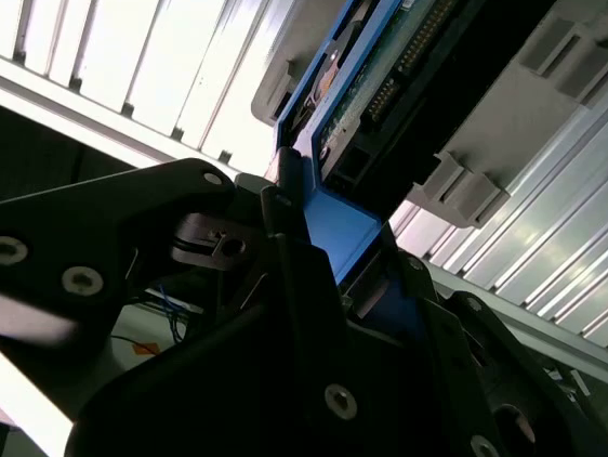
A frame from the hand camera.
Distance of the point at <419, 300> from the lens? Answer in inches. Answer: 4.1 in
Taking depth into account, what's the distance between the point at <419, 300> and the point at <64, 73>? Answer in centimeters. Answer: 30.9 cm
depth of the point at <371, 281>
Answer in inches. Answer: 5.1 in
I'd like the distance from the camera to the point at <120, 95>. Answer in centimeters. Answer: 31.1 cm
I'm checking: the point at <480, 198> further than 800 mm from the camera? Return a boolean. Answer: false
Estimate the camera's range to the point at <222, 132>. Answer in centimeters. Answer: 32.7 cm
